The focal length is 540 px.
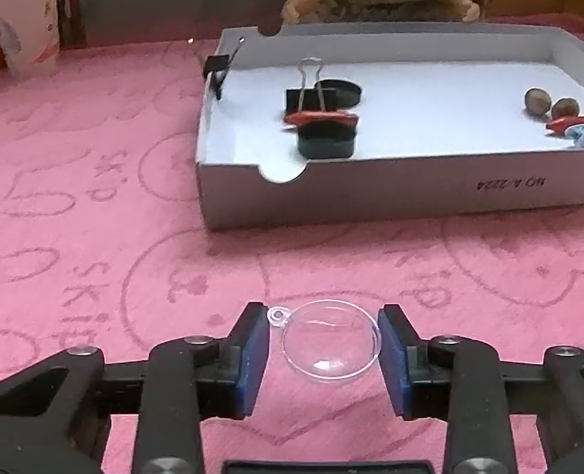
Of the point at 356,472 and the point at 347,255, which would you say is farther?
the point at 347,255

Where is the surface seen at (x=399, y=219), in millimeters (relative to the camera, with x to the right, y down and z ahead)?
(51, -8, 249)

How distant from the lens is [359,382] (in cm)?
17.8

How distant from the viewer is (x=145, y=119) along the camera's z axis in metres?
0.351

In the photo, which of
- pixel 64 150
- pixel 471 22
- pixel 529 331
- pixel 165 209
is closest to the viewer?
pixel 529 331

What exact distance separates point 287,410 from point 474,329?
3.06 inches

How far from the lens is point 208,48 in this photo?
1.530 ft

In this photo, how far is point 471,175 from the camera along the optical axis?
9.30 inches

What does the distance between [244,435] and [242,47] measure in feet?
1.080

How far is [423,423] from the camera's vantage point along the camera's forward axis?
163 millimetres

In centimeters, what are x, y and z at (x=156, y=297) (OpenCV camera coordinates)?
(-5.6, 2.5, 21.5)

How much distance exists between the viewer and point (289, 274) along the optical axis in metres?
0.223

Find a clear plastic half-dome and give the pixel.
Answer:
(328,341)

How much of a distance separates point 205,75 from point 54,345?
0.649 feet

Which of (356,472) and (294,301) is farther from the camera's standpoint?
(294,301)

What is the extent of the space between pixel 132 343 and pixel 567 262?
0.189 meters

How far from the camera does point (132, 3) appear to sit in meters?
0.489

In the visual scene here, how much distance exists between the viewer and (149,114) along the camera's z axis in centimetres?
35.6
